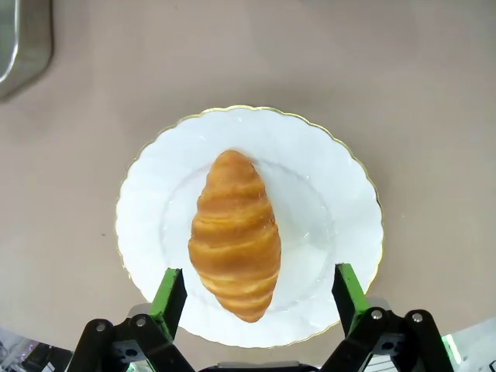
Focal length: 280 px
Query: To pick up the croissant, how wide is it across?
Result: about 65 millimeters
Query: Range to the croissant?
Result: about 184 millimeters
